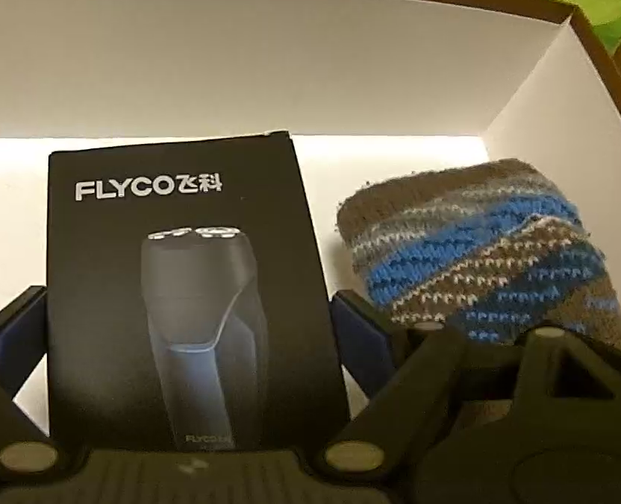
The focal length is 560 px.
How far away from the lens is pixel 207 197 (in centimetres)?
14.6

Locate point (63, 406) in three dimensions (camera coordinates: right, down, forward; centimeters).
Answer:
(-5.6, 3.8, 11.9)

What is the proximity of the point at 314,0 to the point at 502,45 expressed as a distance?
111 millimetres

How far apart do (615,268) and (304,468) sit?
0.770 feet

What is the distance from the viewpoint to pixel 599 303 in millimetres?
158

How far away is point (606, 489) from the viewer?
2.28 inches

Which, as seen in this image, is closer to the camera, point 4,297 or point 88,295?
point 88,295

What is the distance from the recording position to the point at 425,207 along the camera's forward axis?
0.201m

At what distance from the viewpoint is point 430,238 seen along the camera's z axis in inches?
7.49

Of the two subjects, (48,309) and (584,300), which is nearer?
(48,309)

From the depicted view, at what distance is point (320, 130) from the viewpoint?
0.299m

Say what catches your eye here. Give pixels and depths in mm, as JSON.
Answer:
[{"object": "black FLYCO shaver box", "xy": [186, 279], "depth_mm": 135}]

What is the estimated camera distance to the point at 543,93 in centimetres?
28.1

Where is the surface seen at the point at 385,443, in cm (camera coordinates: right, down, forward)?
(1.1, 2.6, 7.1)

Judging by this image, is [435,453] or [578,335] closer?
[435,453]

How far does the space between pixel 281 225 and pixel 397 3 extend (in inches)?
5.21

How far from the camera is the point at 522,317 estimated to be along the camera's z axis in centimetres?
16.1

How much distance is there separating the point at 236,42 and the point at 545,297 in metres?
0.160
